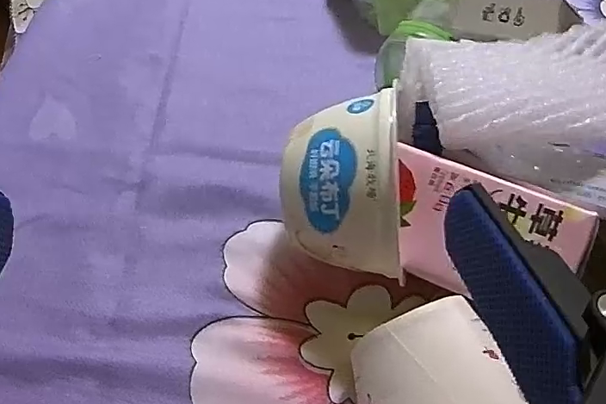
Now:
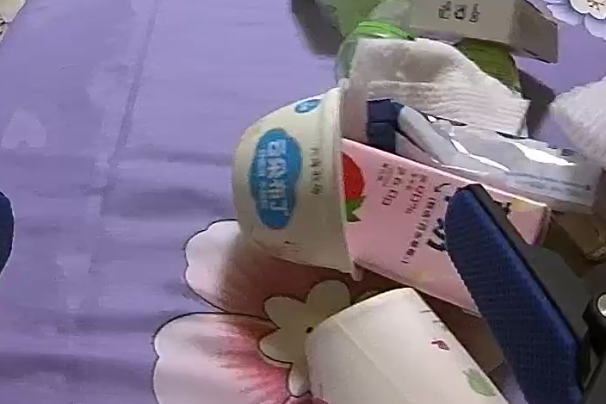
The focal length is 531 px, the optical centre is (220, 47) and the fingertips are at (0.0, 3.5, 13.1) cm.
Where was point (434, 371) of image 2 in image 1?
[487, 382]
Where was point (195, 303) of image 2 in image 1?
[234, 307]
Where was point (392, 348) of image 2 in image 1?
[444, 357]
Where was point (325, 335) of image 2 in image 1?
[377, 343]
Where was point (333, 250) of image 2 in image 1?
[383, 255]
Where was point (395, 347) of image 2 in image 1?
[448, 357]
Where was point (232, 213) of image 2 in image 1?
[276, 214]
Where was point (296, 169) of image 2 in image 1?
[350, 171]
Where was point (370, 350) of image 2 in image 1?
[423, 360]
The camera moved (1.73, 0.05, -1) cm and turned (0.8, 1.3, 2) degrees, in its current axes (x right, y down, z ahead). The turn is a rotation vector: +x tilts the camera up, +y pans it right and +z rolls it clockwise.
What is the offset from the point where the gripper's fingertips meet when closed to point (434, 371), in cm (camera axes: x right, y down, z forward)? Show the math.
Same point in image 1: (487, 382)
Lens distortion: too large to triangulate
Depth by eye ≈ 14.7 cm
Right of the camera ≈ 7.4 cm
Down from the camera ≈ 11.2 cm
From the fingertips = (right, down, depth) − fingertips = (7.4, 11.2, 14.7) − (0.0, 3.5, 13.1) = (7.4, 7.7, 1.6) cm
Would closing now pinch that exact spot? no
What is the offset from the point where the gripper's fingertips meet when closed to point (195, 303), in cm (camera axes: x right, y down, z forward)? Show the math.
Same point in image 1: (234, 307)
Lens distortion: too large to triangulate
Depth by eye ≈ 23.2 cm
Right of the camera ≈ -1.2 cm
Down from the camera ≈ 12.2 cm
From the fingertips = (right, down, depth) − fingertips = (-1.2, 12.2, 23.2) − (0.0, 3.5, 13.1) = (-1.2, 8.7, 10.1) cm
Would closing now pinch that exact spot? no
